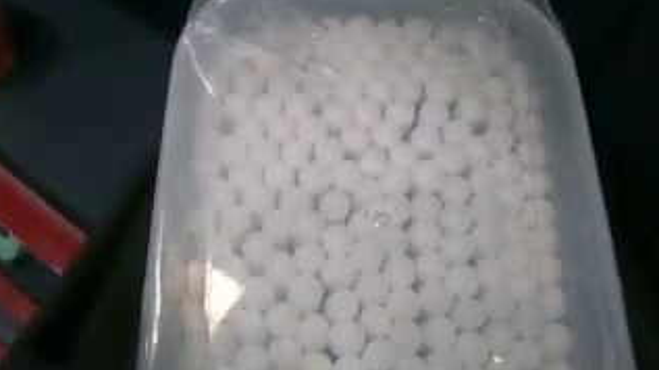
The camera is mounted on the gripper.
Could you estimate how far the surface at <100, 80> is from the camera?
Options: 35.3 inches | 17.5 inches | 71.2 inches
17.5 inches
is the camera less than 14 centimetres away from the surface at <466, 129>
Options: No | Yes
Yes
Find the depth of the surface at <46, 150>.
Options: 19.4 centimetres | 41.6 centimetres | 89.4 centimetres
41.6 centimetres
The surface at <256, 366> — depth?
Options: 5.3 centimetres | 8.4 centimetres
8.4 centimetres
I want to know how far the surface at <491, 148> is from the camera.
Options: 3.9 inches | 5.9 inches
3.9 inches
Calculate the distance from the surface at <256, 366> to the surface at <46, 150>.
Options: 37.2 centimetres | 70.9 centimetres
37.2 centimetres
